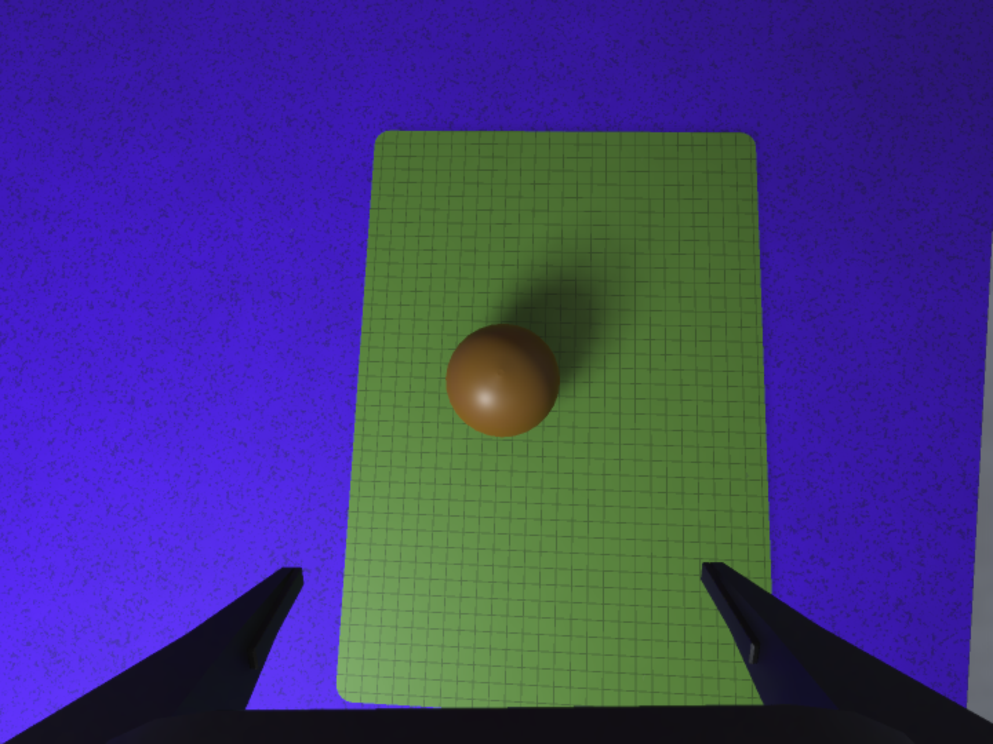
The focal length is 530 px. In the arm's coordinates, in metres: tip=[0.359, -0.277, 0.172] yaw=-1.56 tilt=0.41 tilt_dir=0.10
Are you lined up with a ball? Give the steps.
Ball: pixel (502, 380)
Spot straight below the gripper: (513, 494)
Offset right in the picture: about -0.004 m
Offset up in the picture: about 0.064 m
Picture right, in the arm's axes = (cos(yaw), sin(yaw)) = (cos(-1.56), sin(-1.56)) = (0.011, -1.000)
Picture up, in the arm's axes = (-sin(yaw), cos(yaw)) = (1.000, 0.011)
Move = offset right * picture right + offset up * picture up = -0.004 * (0.011, -1.000) + 0.064 * (1.000, 0.011) = (0.064, 0.005) m
New position = tip + move = (0.359, -0.277) + (0.064, 0.005) = (0.423, -0.272) m
Distance to move = sqrt(0.064^2 + 0.005^2) = 0.064 m
Lined up (within 0.02 m)? 0.064 >= 0.02, so no
